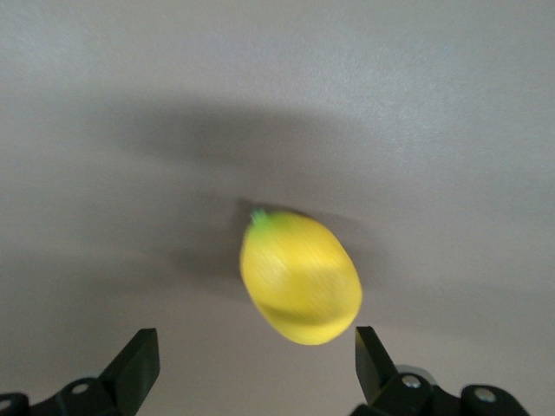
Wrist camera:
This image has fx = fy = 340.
- What's the range from the camera to the point at (305, 224)?
A) 42.1 centimeters
B) 10.3 centimeters
C) 16.5 centimeters
D) 26.3 centimeters
- C
- Is the point at (21, 113) located more distant from the camera compared to the point at (376, 366)?
A) No
B) Yes
- B
- Depth estimate for the lemon at (301, 278), please.
A) 15.1 centimeters
B) 7.2 centimeters
C) 3.4 centimeters
- A
- depth from camera for the point at (133, 74)
A) 10.6 centimeters
B) 16.2 centimeters
- B
- From the point at (305, 224), how far is the lemon at (301, 278)?
A) 5.8 centimeters
B) 2.8 centimeters
C) 12.2 centimeters
D) 25.5 centimeters
- B
